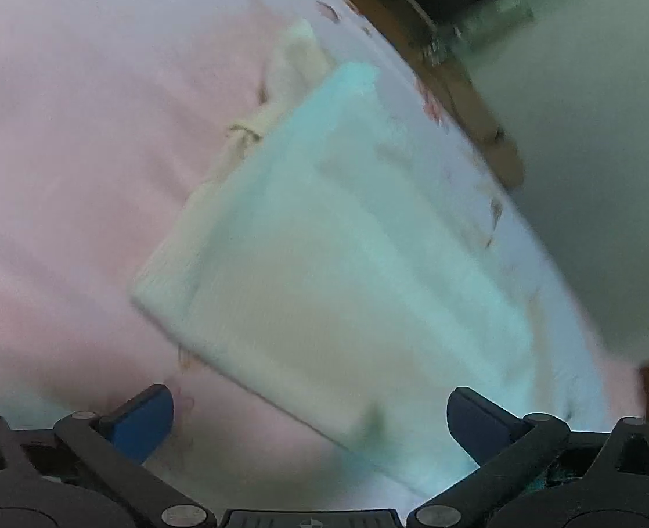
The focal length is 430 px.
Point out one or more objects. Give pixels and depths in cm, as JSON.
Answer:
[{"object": "grey wall", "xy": [630, 146], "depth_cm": 105.7}]

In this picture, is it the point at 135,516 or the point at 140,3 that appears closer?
the point at 135,516

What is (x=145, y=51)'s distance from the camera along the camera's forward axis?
0.579ft

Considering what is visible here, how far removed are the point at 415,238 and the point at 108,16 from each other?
9.10 inches

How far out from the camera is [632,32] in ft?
2.74

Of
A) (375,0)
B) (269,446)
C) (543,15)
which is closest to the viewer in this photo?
(269,446)

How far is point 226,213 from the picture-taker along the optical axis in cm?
17.5

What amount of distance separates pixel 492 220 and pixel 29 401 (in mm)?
467

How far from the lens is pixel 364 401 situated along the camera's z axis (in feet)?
0.63

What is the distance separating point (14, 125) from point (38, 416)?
9.9cm

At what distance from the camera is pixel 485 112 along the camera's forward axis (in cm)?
105.8

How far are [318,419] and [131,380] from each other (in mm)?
79

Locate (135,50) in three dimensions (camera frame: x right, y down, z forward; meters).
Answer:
(-0.087, -0.101, 0.172)

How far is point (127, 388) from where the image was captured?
0.12m

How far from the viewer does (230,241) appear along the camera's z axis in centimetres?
17.2

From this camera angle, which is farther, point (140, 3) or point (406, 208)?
point (406, 208)

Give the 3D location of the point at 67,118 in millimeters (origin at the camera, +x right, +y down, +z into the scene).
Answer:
(-96, -56, 137)

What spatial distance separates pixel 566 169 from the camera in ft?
3.88
